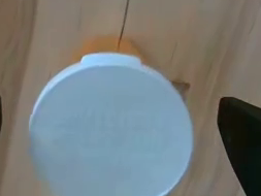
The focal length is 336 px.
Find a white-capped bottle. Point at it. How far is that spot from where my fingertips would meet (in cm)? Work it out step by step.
Where the fingertips would meet: pixel (115, 113), depth: about 11.0 cm
White-capped bottle: pixel (111, 137), depth: about 9.0 cm
Ahead = object depth - fingertip depth = 9.0 - 11.0 = -2.0 cm
Right of the fingertips: about -0.3 cm
Down from the fingertips: about 0.3 cm
Total distance = sqrt(ahead^2 + right^2 + down^2) = sqrt((-2.0)^2 + (-0.3)^2 + 0.3^2) = 2.0 cm
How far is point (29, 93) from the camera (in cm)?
15.7
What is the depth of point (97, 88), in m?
0.089
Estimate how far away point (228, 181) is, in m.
0.161
